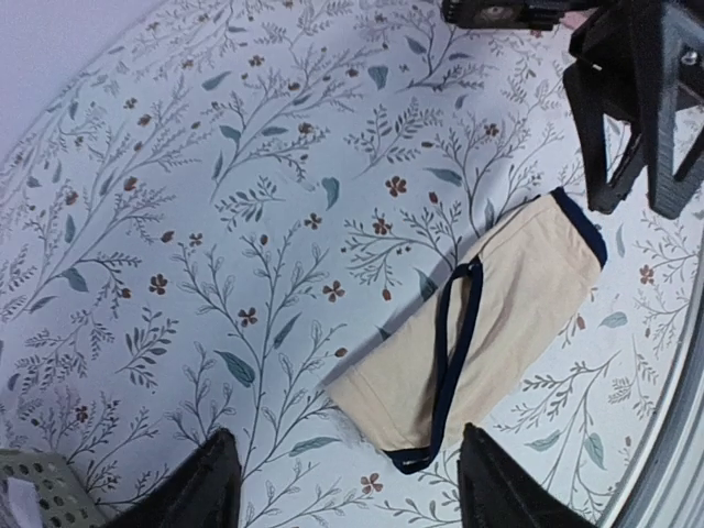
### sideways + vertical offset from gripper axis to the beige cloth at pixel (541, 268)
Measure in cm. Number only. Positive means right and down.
[13.3, 2.1]

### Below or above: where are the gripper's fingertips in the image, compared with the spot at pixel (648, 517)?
above

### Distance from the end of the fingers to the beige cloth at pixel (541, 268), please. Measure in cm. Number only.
20.1

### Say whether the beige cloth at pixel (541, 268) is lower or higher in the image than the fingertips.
higher

